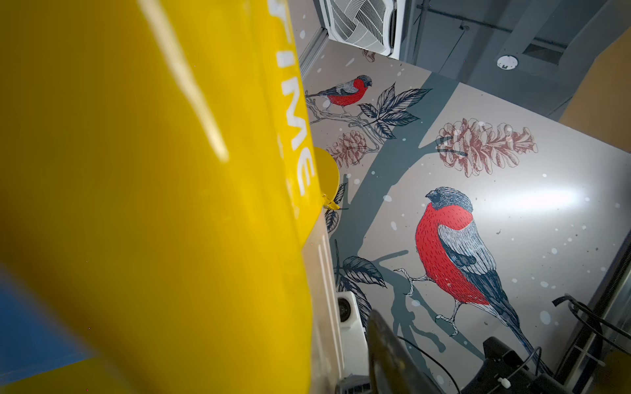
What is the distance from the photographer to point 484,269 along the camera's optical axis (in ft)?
1.879

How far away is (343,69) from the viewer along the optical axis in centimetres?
79.0

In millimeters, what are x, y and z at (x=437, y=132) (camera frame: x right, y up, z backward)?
(367, 166, -660)

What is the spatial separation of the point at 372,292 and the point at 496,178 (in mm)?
447

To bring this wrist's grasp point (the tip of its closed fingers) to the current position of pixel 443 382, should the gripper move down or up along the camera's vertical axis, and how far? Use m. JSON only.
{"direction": "down", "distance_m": 0.394}

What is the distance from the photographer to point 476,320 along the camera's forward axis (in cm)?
55.9

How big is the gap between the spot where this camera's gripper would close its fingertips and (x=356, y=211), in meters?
0.603

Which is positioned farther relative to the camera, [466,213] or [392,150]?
[392,150]

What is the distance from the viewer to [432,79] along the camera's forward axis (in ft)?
2.265

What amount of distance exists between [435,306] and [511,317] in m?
0.167

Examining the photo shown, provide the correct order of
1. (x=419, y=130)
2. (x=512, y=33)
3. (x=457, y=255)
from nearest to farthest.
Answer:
1. (x=457, y=255)
2. (x=419, y=130)
3. (x=512, y=33)

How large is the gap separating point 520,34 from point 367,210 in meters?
2.107

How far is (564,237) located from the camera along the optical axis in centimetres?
54.3

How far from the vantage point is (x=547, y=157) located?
0.579 metres

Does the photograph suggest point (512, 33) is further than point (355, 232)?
Yes

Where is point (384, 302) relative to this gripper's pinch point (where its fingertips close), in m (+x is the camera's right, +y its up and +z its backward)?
(0.196, -0.236, -0.525)

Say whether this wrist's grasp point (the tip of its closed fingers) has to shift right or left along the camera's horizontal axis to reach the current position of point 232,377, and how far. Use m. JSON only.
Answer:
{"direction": "left", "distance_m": 0.022}

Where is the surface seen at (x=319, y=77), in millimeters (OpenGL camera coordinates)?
(20, 391, -813)

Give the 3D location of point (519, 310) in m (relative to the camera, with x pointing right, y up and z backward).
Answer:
(0.501, -0.271, -0.541)

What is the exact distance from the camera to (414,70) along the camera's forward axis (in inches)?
28.03

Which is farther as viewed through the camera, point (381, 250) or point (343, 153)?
point (343, 153)

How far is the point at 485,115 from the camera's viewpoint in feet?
2.076

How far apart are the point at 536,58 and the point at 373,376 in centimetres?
256.7

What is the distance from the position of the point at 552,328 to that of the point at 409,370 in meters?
0.744

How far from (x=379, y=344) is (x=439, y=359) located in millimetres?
669

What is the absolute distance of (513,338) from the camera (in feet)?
1.754

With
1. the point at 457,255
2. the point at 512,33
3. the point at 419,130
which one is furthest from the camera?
the point at 512,33
